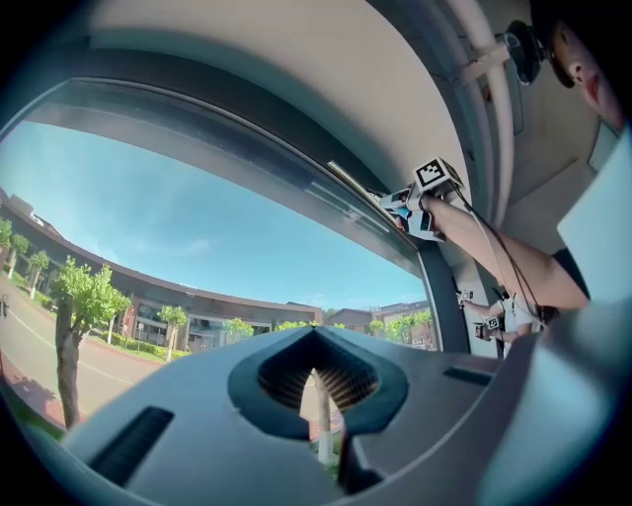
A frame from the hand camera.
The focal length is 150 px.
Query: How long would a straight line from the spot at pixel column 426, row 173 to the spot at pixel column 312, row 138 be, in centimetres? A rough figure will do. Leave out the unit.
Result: 28
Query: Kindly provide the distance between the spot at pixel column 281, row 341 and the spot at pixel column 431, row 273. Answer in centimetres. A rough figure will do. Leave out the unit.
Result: 91
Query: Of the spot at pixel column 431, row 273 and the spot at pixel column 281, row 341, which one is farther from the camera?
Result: spot at pixel column 431, row 273
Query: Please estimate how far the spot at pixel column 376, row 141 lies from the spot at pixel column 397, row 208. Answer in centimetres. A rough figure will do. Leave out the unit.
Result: 21
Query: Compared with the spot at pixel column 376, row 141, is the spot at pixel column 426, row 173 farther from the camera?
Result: No
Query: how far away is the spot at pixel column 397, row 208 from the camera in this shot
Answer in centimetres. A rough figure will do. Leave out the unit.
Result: 32
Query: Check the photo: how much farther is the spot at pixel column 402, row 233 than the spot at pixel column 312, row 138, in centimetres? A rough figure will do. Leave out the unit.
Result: 33
